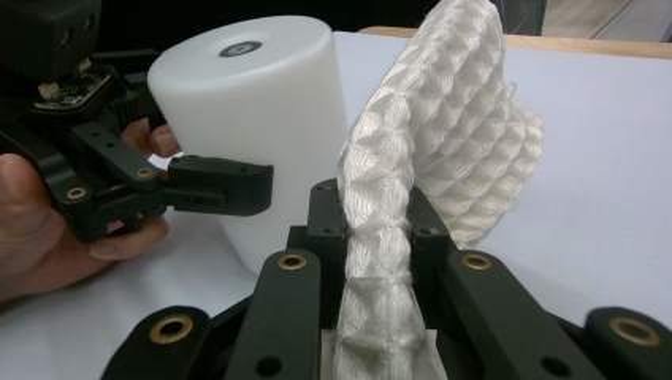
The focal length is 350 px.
Seen from the camera, the cylinder seen at <252, 110> lies at a depth of 137 mm.
The range from the camera to pixel <455, 306> is 67 mm.
The camera sees pixel <276, 103> at a depth of 138 mm.
Pixel <278, 117> is at a depth of 142 mm.
Measured in 3D, the distance from the cylinder seen at <252, 110> to pixel <278, 117> is 11 mm.
In the depth comparison of pixel <40, 307> and pixel <382, 130>, the closer one is pixel <382, 130>.
Of the two, pixel <171, 249> and pixel <430, 163>, the one nearest the camera is pixel <430, 163>.
The distance from pixel <382, 130> to pixel <171, 249> is 216 mm.
